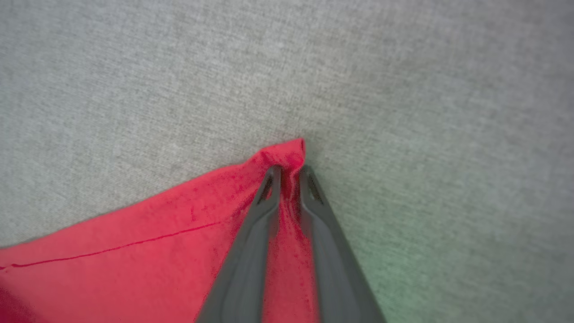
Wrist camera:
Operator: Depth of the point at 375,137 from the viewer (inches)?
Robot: 3.3 in
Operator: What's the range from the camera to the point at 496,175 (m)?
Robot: 0.080 m
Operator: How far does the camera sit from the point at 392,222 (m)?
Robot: 0.087 m
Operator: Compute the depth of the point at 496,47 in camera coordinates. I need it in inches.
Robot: 3.0 in
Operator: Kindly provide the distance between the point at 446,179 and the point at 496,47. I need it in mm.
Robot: 51 mm
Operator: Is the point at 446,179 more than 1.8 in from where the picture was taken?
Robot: yes
